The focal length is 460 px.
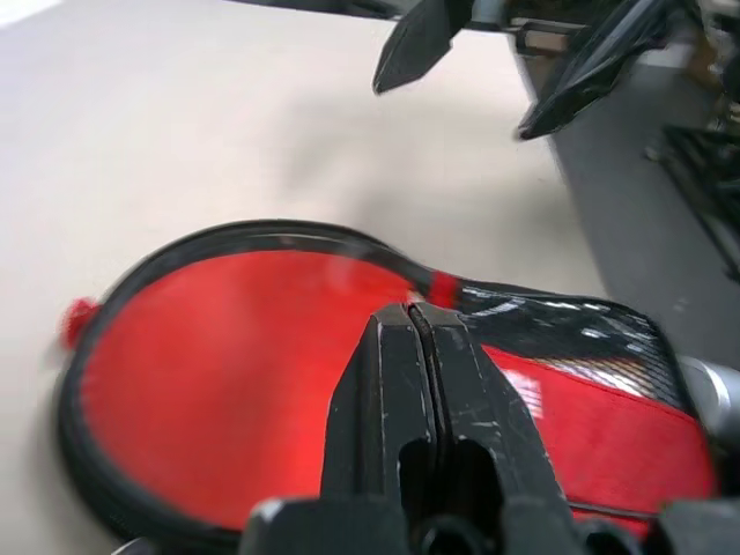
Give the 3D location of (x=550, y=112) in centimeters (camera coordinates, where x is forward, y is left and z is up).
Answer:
(13.7, -5.5, 5.1)

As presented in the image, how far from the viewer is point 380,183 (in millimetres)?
331

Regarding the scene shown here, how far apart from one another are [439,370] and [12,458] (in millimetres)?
188

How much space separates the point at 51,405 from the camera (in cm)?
18.9

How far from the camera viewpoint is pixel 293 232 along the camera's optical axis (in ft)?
0.790

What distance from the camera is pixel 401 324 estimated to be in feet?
0.259

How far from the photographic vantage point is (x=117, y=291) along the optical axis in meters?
0.203

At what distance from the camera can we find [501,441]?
0.197 feet

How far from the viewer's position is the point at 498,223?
0.310 m

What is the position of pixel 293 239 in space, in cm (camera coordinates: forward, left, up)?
(23.9, 4.0, 2.1)

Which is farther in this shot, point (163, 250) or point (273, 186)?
point (273, 186)

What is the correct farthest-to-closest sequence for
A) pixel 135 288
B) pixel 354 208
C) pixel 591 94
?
1. pixel 354 208
2. pixel 135 288
3. pixel 591 94

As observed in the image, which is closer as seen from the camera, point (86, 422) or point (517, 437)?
point (517, 437)

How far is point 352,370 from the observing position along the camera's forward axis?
0.075 m

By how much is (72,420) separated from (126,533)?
5.0 cm

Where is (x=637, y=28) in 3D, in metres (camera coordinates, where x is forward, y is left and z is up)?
(0.141, -0.084, 0.079)

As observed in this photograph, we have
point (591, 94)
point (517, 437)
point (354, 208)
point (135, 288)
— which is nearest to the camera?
point (517, 437)

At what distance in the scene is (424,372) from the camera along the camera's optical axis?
0.227 ft

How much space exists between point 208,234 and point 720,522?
0.730ft

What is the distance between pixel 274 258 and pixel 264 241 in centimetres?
1.2

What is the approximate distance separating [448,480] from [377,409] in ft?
0.045

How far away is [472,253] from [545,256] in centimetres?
4.8

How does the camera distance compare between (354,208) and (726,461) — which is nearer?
(726,461)
